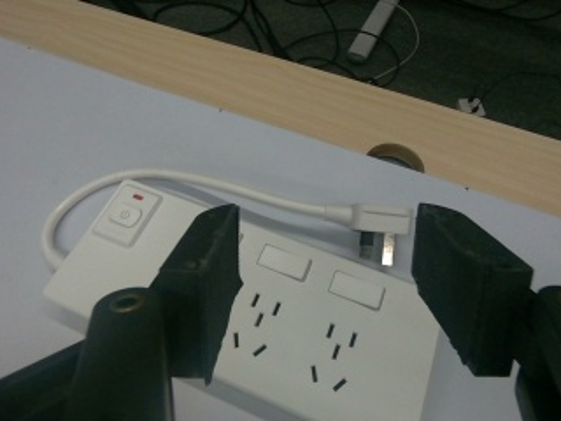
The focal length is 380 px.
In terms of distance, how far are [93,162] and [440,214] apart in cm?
27.2

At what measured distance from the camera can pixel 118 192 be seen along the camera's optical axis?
0.815ft

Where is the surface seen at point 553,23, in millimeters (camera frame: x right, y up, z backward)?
(941, 645, -1269)

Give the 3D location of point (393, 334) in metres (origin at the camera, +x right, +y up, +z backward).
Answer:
(0.060, -0.065, -0.199)

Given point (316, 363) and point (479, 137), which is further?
point (479, 137)

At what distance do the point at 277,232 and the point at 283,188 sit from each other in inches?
1.39

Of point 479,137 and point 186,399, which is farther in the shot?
point 479,137

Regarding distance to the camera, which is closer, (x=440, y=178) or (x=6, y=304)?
(x=6, y=304)

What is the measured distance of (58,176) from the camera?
28.8 cm

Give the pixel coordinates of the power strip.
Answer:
(274, 323)

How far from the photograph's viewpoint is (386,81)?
1.164 m

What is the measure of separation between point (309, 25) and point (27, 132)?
3.898 ft

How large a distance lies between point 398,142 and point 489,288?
0.268 m

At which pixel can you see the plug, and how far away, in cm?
(379, 225), 22.2 cm

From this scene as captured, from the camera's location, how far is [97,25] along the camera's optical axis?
1.333 feet

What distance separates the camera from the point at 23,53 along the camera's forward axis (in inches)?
14.06

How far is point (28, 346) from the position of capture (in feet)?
0.747

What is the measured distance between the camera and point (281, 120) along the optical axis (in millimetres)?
337

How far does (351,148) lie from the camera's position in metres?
0.319
